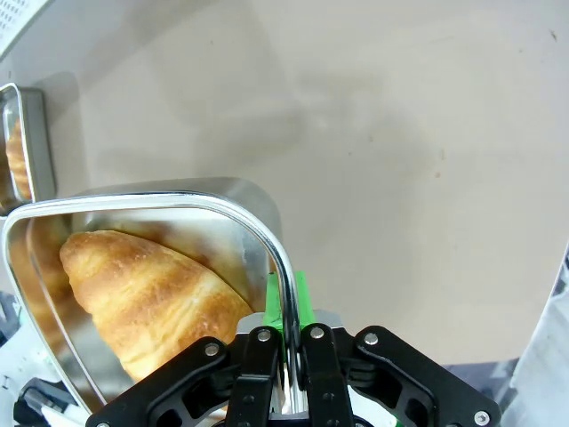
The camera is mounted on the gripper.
**i need the depth for pixel (220, 108)
(in millimetres) A rough figure will do. Spell it out.**
three hundred nineteen millimetres

**Guess how far pixel (378, 230) is from the lens. (in millimetres) A rough figure will do. Spell it out.**
three hundred forty-four millimetres

**Which one is more in the foreground, pixel (44, 186) or pixel (255, 28)?**
pixel (255, 28)

**What's the spatial distance between pixel (357, 36) and pixel (34, 200) in millimetres? A rough figure will do. Spell it out.**
four hundred twenty-four millimetres

